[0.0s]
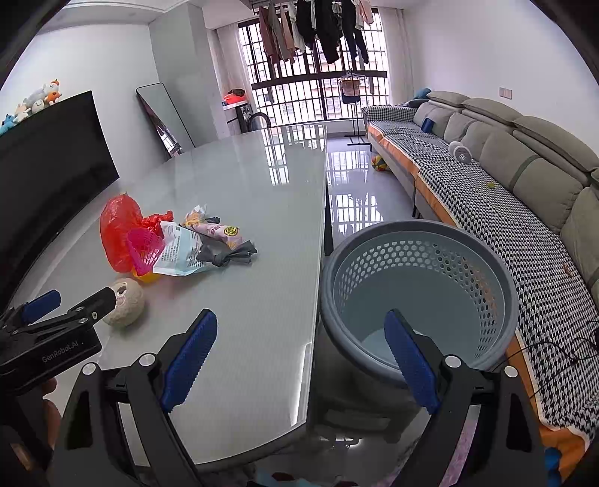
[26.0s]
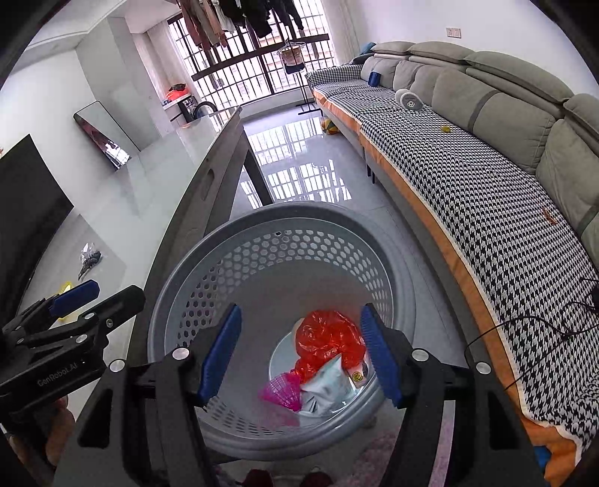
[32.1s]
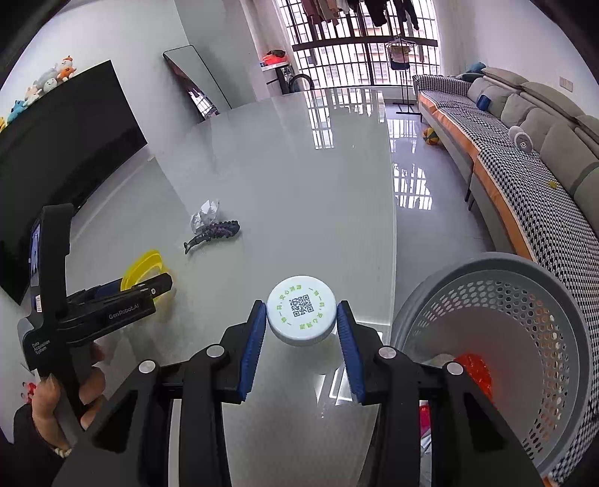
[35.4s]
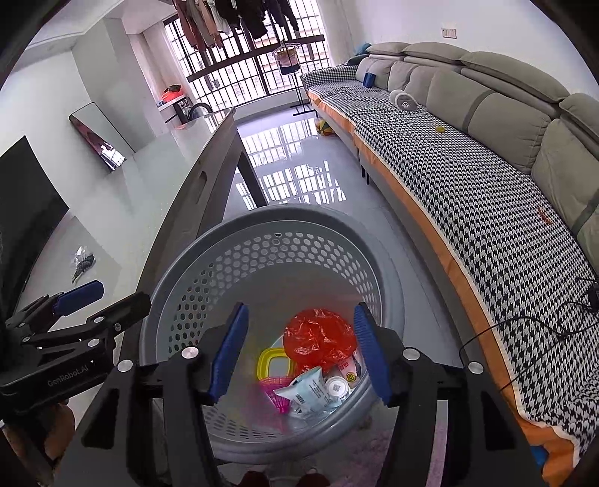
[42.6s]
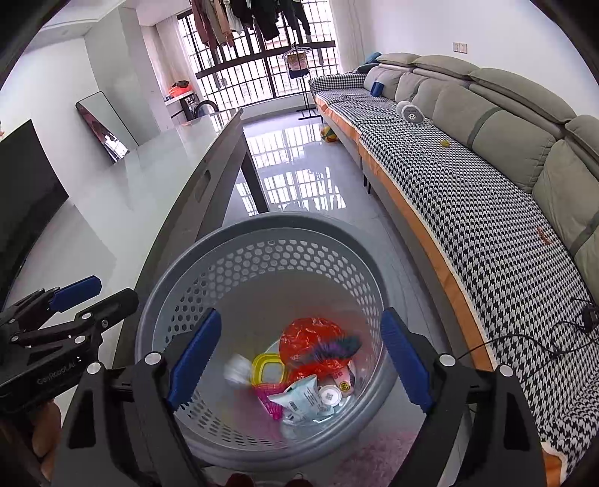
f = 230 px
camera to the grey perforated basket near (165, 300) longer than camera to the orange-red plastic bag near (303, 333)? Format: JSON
{"answer": false}
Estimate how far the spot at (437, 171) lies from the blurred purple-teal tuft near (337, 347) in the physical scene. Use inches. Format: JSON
{"answer_in": 28.7}
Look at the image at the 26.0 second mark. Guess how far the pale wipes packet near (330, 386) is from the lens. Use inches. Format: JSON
{"answer_in": 12.0}
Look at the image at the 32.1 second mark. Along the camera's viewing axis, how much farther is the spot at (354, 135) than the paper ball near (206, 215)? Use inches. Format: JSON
{"answer_in": 4.6}
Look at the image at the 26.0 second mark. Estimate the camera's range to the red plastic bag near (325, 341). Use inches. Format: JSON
{"answer_in": 12.9}
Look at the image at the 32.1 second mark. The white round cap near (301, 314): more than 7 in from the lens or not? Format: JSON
{"answer": false}
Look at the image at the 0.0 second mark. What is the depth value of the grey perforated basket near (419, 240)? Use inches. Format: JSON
{"answer_in": 13.4}
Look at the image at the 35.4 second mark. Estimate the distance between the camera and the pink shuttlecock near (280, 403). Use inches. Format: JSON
{"answer_in": 12.9}
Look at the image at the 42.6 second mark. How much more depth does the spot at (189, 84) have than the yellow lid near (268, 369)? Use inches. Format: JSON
{"answer_in": 78.5}
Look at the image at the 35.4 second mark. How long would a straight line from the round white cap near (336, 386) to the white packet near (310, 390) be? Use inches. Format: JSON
{"answer_in": 3.1}
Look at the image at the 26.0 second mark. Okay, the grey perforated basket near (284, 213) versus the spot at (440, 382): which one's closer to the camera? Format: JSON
{"answer": "spot at (440, 382)"}
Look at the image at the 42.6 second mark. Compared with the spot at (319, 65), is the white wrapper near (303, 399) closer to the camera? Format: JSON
{"answer": true}
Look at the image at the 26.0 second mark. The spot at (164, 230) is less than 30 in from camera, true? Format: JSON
{"answer": true}
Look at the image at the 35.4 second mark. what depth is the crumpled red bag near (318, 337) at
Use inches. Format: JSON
{"answer_in": 12.6}
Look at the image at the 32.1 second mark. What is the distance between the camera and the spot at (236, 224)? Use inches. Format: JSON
{"answer_in": 9.7}
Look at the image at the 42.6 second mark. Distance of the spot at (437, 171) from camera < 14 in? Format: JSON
{"answer": false}
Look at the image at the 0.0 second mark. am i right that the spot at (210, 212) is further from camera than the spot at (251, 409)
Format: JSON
{"answer": true}
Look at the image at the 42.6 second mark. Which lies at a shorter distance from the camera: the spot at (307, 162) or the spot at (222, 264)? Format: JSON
{"answer": "spot at (222, 264)"}
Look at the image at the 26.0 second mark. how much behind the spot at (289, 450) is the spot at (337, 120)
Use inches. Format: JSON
{"answer_in": 58.6}
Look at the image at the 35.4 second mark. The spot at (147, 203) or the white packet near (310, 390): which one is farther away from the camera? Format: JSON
{"answer": "spot at (147, 203)"}
